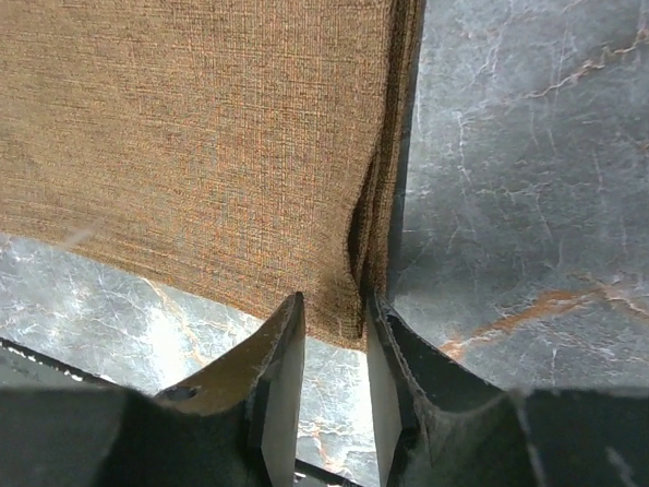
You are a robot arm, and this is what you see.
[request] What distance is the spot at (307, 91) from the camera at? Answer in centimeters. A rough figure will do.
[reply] Maybe 13 centimeters.
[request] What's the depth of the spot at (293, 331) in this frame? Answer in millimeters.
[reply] About 115 millimeters from the camera.
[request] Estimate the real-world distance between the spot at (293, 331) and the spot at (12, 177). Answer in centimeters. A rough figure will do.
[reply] Around 17 centimeters, point to point.
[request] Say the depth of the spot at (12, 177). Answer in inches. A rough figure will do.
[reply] It's about 8 inches away.
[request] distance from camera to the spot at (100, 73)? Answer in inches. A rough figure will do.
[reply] Roughly 7 inches from the viewpoint.
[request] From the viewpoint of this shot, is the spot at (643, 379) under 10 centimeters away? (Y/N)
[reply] N
